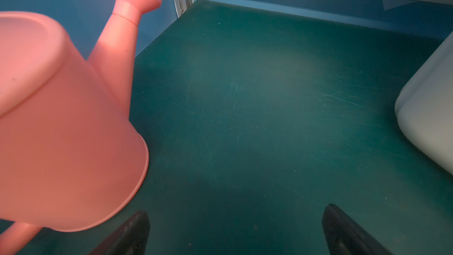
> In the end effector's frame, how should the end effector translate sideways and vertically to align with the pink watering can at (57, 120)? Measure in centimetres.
8.1 centimeters left, 5.0 centimeters up
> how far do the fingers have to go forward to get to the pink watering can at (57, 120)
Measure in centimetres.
1.1 centimeters
